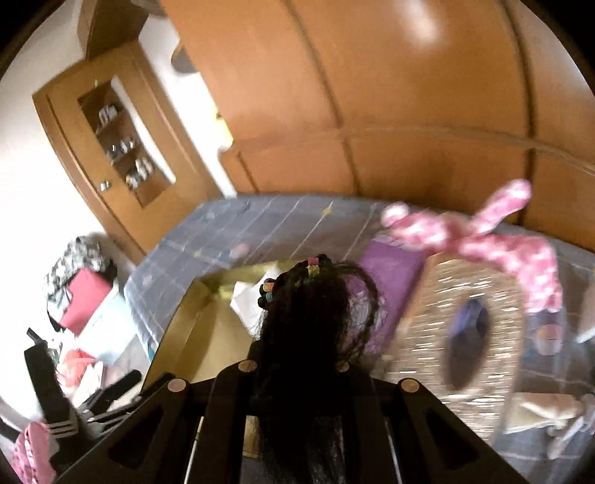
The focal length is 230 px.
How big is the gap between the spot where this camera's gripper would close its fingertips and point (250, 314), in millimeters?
221

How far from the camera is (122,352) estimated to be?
4.135 feet

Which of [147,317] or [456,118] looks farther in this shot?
[147,317]

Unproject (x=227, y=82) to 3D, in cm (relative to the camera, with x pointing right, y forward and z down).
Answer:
(-17.6, 46.3, -48.1)

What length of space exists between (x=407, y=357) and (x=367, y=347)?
0.037 meters

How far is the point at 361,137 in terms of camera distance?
403mm

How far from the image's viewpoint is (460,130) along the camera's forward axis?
260mm

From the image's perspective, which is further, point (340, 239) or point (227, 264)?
point (227, 264)

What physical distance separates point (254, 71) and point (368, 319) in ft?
1.852

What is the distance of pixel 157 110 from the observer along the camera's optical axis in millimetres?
1360

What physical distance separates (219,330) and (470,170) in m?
0.538

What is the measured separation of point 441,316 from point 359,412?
13.0cm

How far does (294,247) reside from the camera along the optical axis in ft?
1.494

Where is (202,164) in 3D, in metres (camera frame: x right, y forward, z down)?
(-0.806, 1.827, -0.864)

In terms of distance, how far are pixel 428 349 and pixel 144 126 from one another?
2.178m

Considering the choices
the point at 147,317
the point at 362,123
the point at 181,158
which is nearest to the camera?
the point at 362,123

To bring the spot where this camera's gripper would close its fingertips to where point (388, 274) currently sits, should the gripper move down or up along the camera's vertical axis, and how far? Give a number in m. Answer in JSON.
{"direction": "up", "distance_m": 0.023}

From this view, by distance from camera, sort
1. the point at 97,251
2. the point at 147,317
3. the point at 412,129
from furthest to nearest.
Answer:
the point at 97,251, the point at 147,317, the point at 412,129

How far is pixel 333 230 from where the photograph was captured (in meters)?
0.443

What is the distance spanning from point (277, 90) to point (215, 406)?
0.564m

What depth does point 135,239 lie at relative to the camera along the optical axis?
1534 millimetres

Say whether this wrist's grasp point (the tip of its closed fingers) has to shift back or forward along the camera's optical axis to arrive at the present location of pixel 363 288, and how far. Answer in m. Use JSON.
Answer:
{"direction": "forward", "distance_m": 0.071}

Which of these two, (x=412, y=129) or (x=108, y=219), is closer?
(x=412, y=129)

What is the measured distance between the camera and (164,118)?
1.423 m

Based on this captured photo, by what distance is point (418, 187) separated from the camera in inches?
15.79

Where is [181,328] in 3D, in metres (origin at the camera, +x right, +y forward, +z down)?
(-0.206, 0.378, 0.126)

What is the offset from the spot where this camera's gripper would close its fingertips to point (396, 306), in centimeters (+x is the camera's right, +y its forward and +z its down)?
(8.9, 5.2, 0.3)
